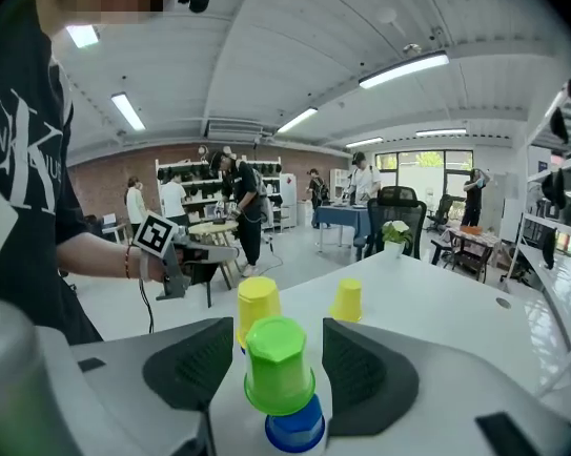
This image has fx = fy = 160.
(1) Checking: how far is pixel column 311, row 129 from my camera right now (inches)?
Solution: Roughly 166.1 inches.
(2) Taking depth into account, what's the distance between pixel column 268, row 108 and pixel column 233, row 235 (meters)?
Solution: The distance is about 2.909 meters.
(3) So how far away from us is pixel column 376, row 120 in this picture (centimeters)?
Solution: Roughly 329.9 centimeters.
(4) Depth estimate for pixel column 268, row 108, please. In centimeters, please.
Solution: 298.9 centimeters, roughly.
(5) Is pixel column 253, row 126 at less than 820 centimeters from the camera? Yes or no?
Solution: yes
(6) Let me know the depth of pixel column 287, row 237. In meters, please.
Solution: 3.550 meters from the camera.
